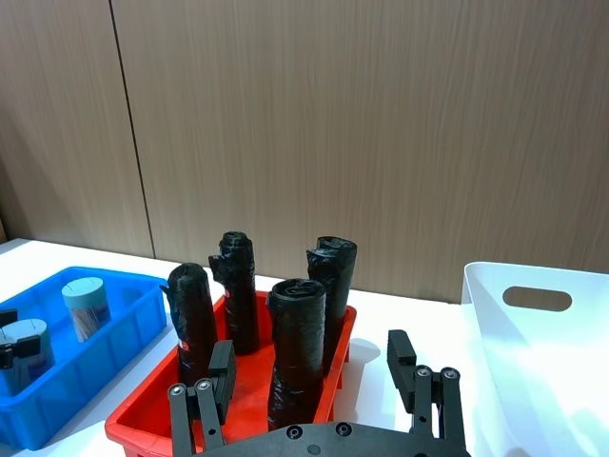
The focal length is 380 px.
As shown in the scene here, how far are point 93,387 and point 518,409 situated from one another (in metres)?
0.474

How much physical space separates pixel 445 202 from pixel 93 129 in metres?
0.640

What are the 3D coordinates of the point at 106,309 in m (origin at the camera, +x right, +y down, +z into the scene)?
(-0.268, 0.110, 0.508)

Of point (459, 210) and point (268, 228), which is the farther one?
point (268, 228)

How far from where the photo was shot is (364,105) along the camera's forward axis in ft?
1.779

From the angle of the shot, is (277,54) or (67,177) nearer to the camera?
(277,54)

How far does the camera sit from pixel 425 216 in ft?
1.876

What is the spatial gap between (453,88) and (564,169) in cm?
18.3

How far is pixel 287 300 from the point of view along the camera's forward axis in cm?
31.9

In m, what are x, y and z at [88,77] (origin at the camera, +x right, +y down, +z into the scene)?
(-0.382, -0.270, 0.663)

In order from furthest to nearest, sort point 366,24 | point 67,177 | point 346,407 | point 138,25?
point 67,177
point 138,25
point 366,24
point 346,407

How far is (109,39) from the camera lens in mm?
626

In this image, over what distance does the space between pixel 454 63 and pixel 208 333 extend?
1.478 feet

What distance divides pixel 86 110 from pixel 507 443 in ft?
2.580

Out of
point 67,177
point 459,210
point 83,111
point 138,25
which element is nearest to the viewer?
point 459,210

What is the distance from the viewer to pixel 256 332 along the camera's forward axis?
49.2 centimetres

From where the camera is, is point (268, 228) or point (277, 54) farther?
point (268, 228)

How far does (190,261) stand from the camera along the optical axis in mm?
742

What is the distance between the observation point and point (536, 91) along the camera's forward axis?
1.549ft

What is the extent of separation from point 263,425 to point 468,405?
223mm

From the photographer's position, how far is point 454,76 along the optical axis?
19.46 inches

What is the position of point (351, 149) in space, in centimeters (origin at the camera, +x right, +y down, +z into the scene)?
(7.4, -12.2, 57.0)

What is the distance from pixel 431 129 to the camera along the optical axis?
526 mm
